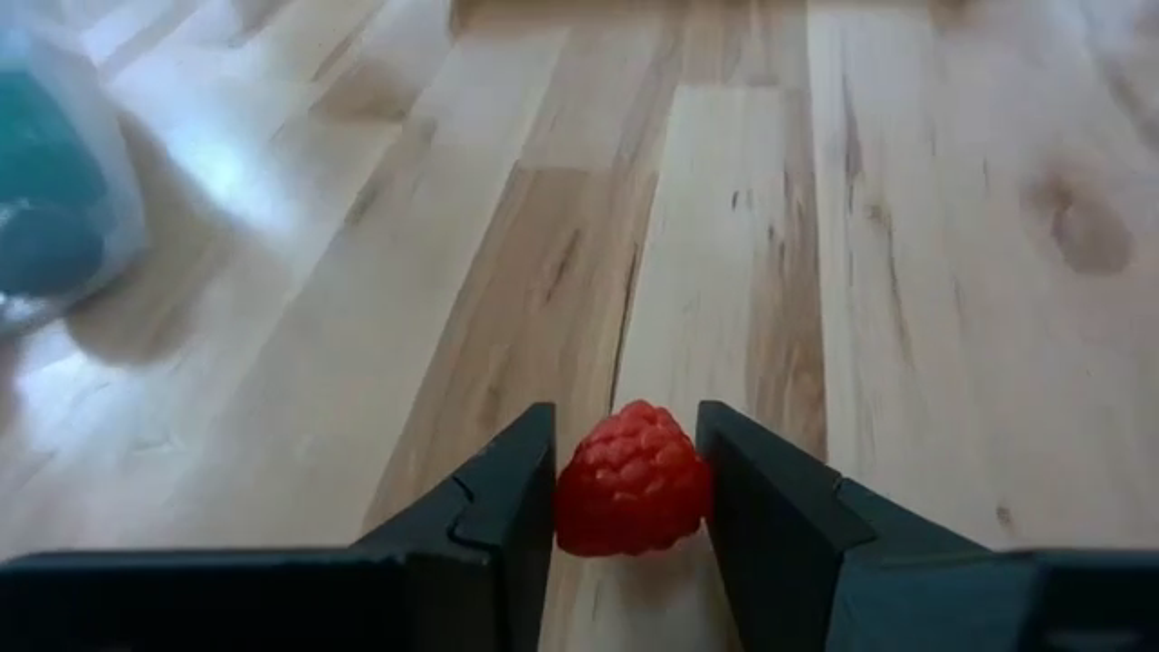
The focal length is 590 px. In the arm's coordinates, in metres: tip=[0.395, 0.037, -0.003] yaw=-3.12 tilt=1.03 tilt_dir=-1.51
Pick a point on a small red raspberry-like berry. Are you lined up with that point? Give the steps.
Small red raspberry-like berry: at (632, 479)
Where the gripper would land if lowered straight down: (637, 433)
Offset right in the picture ≈ -0.001 m
Offset up in the picture ≈ -0.015 m
Picture right, in the arm's axes = (cos(yaw), sin(yaw)) = (cos(-3.12), sin(-3.12)) = (-1.000, -0.022)
Picture up, in the arm's axes = (-sin(yaw), cos(yaw)) = (0.022, -1.000)
Move = offset right * picture right + offset up * picture up = -0.001 * (-1.000, -0.022) + (-0.015) * (0.022, -1.000) = (0.001, 0.015) m
Goal = tip + move = (0.395, 0.037) + (0.001, 0.015) = (0.396, 0.052) m
Length of the move = sqrt(0.001^2 + 0.015^2) = 0.015 m
Lined up (within 0.02 m)? 0.015 < 0.02, so yes
